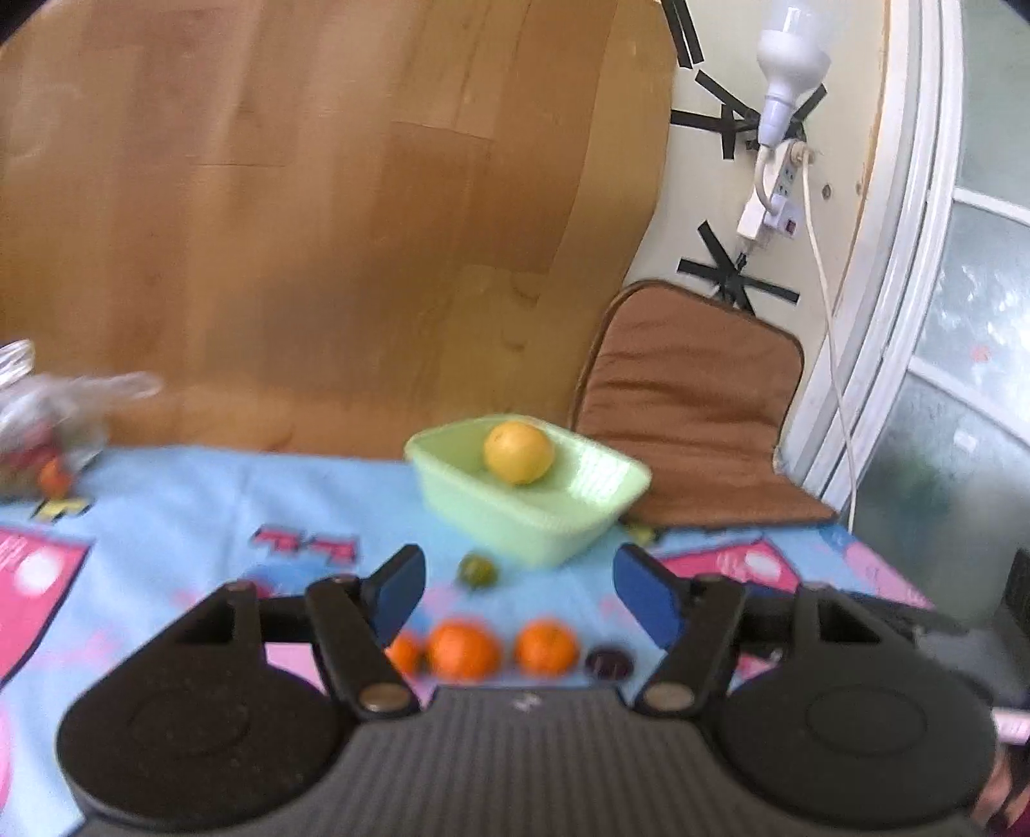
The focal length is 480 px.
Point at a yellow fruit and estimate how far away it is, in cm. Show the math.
Location: (519, 452)
Endpoints: (488, 435), (548, 472)
Size in pixels = sqrt((548 - 488)**2 + (472 - 435)**2) = 70 px
Physical size ~ 6.7 cm
Distance = focal length * physical size / size in pixels = 480 * 6.7 / 70 = 45.9 cm
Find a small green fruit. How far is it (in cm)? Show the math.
Location: (477, 572)
Endpoints: (458, 567), (499, 578)
Size in pixels = sqrt((499 - 458)**2 + (578 - 567)**2) = 42 px
Physical size ~ 2.8 cm
Distance = focal length * physical size / size in pixels = 480 * 2.8 / 42 = 32.0 cm
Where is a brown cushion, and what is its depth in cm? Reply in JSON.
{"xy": [696, 413], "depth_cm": 60.1}
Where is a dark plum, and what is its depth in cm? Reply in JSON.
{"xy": [607, 662], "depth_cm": 25.7}
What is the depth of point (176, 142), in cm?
27.4
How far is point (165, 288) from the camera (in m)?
0.339
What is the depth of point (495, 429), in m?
0.446
